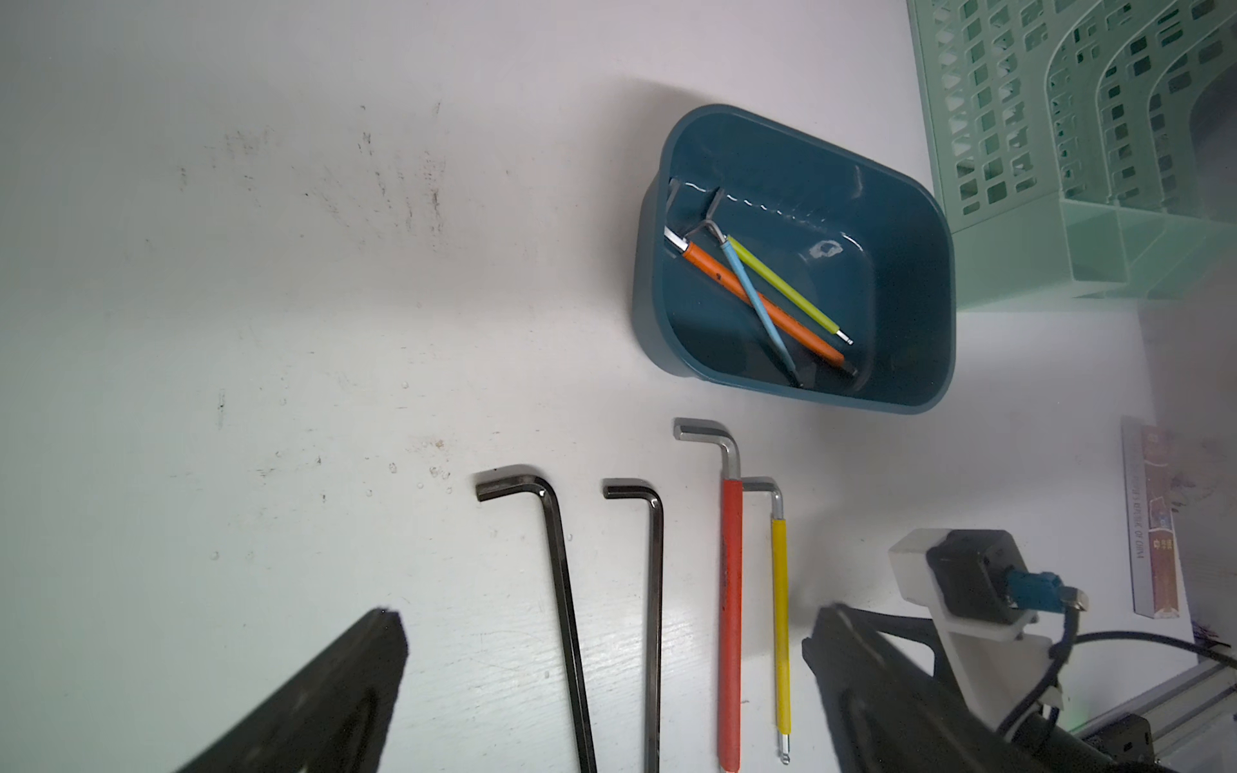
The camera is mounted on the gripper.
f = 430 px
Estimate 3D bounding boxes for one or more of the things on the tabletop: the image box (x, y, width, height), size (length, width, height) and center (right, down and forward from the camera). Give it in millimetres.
- dark blue plastic bin: [633, 105, 322, 309], [252, 165, 65], [123, -74, 317] mm

